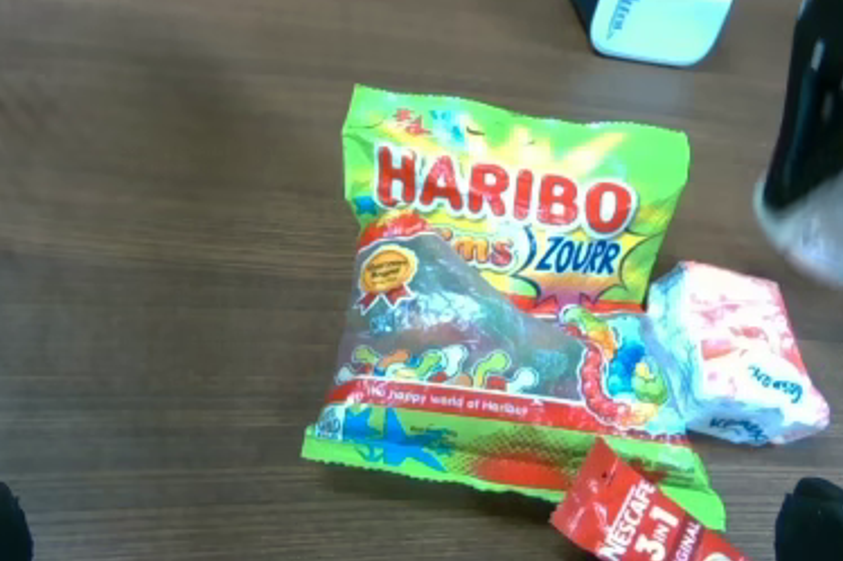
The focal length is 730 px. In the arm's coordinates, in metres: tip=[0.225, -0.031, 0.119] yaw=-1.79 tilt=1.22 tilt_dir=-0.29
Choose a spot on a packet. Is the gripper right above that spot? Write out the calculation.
Packet: at (618, 519)
Going straight down, the gripper lands: below the image
Gap right in the image ≈ 0.090 m
Gap up in the image ≈ 0.057 m
Image right, in the arm's axes = (cos(yaw), sin(yaw)) = (cos(-1.79), sin(-1.79)) = (-0.217, -0.976)
Image up, in the arm's axes = (-sin(yaw), cos(yaw)) = (0.976, -0.217)
Move = gap right · image right + gap up · image up = 0.090 · (-0.217, -0.976) + 0.057 · (0.976, -0.217) = (0.036, -0.100) m
Target = tip + move = (0.225, -0.031) + (0.036, -0.100) = (0.261, -0.131) m
Distance to move = √(0.036² + (-0.100)²) = 0.106 m
Lined up (within 0.02 m)? 0.106 ≥ 0.02, so no
